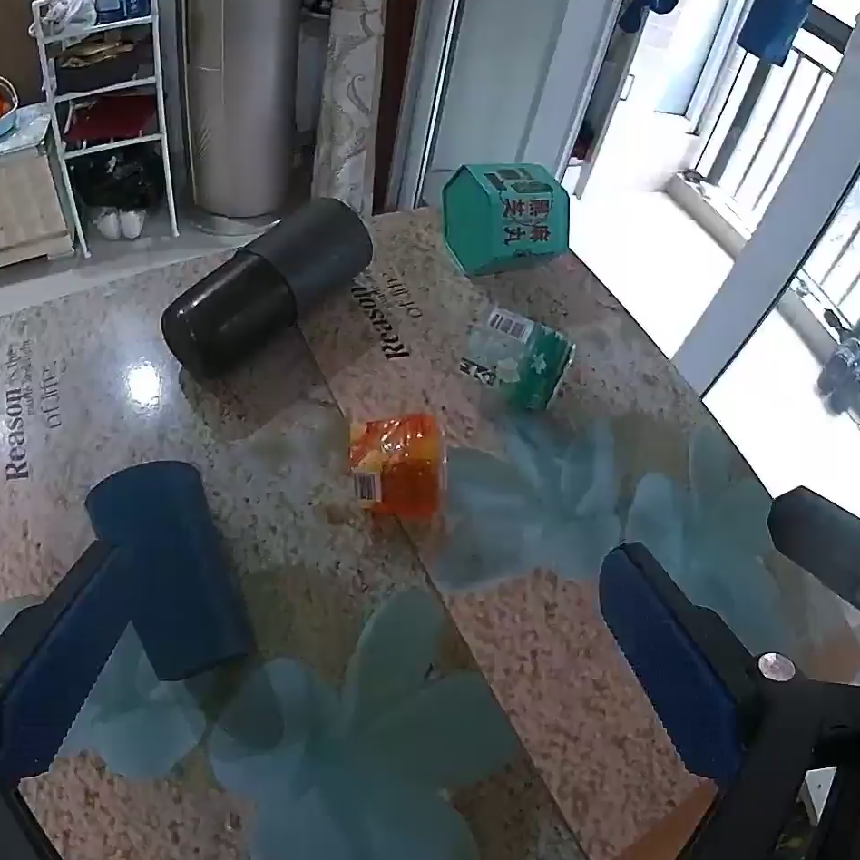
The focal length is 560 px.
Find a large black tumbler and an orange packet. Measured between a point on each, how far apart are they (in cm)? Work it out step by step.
Large black tumbler: at (267, 287), depth ≈ 40.4 cm
Orange packet: at (398, 465), depth ≈ 33.1 cm
Gap across the image ≈ 15.4 cm
Depth gap = 40.4 - 33.1 = 7.3 cm
Distance = √(gap across the image² + depth gap²) = √(15.4² + 7.3²) = 17.0 cm
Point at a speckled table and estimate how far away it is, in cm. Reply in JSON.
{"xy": [478, 655], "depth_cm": 32.0}
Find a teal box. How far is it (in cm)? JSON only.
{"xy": [507, 217], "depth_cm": 46.8}
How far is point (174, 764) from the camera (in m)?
0.256
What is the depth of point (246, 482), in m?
0.377
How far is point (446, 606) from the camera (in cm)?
33.9
